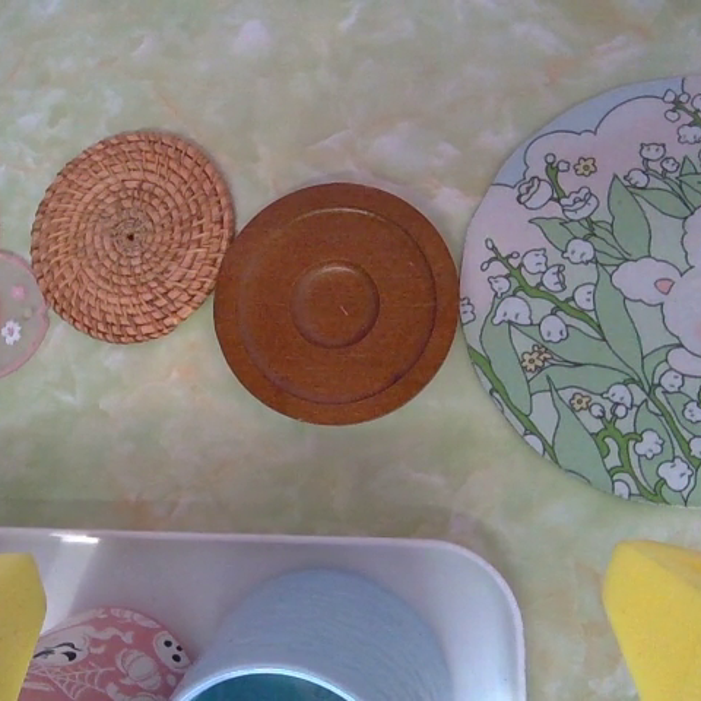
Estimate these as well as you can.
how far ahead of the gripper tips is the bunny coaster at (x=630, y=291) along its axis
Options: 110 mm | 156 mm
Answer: 156 mm
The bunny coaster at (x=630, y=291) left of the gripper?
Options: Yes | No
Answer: No
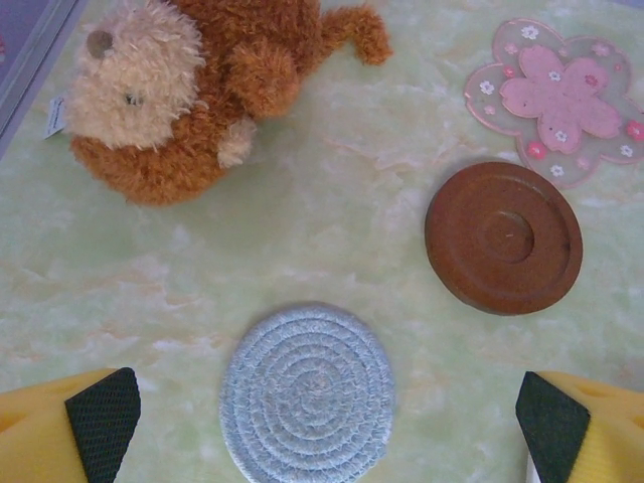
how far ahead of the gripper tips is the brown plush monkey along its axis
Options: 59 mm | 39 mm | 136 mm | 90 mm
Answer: 136 mm
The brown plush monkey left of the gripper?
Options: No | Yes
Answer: Yes
